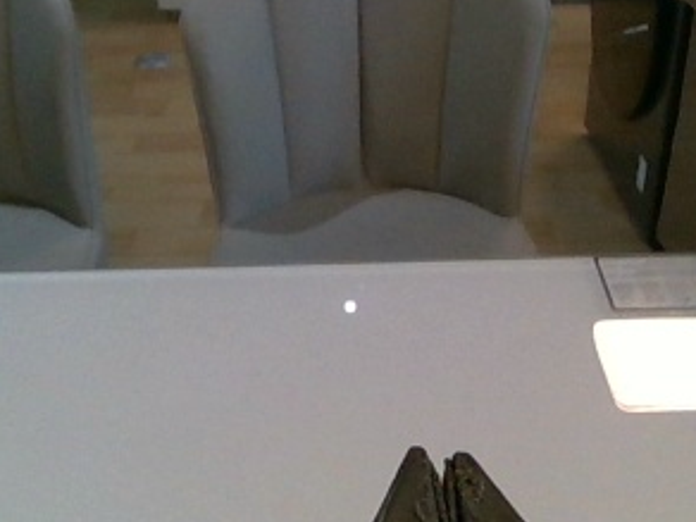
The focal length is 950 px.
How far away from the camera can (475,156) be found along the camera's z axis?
127.2 cm

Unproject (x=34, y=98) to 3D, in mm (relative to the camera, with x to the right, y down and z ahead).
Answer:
(-402, -208, 1224)

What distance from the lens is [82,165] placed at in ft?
4.192

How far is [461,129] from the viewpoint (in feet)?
4.140

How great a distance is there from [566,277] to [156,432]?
1.158 ft

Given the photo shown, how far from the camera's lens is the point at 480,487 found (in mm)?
93

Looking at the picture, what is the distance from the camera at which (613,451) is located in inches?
23.80

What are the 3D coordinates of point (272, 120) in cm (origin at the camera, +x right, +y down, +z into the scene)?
(-9.9, -18.7, 126.7)

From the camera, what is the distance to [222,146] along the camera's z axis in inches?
48.78

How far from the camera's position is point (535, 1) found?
1.134 metres

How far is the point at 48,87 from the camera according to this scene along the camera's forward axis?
1209mm

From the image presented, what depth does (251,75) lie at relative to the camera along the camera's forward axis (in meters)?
1.213

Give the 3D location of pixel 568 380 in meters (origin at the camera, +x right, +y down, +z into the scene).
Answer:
(0.155, 0.084, 0.664)
